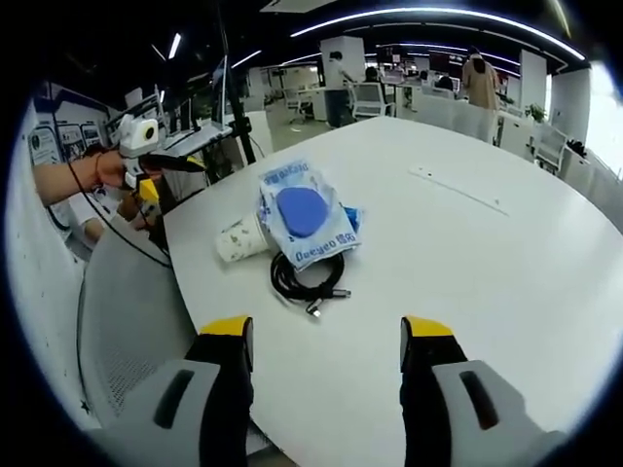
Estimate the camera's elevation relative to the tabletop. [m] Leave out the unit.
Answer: 0.246
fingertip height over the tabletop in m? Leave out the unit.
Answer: 0.120
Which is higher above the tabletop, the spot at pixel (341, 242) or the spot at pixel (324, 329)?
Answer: spot at pixel (341, 242)
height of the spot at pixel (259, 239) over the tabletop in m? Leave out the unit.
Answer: 0.044
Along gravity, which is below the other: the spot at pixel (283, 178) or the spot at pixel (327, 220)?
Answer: spot at pixel (327, 220)
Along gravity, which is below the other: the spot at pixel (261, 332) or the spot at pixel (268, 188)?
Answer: spot at pixel (261, 332)
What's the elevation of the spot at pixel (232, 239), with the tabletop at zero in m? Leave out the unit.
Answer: 0.051
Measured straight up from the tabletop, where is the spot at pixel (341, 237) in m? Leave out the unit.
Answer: 0.041
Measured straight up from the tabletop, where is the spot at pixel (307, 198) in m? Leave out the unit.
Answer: 0.057
